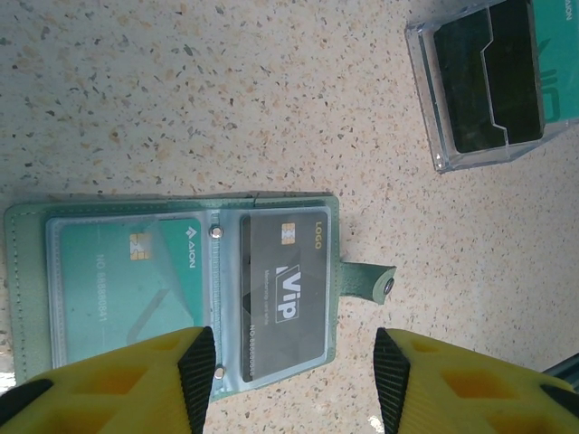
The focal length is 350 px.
With x set to the dark VIP card near column 284, row 246's center column, would img[:, x:] contain the teal card near column 131, row 285's center?
No
If the image were rotated by two quarter turns, would the card holder near column 31, row 223 sit on the right or left?
Right
If the photo were rotated 180 degrees, would the dark VIP card near column 284, row 246 be to the right or left of the teal card near column 131, row 285?
Left
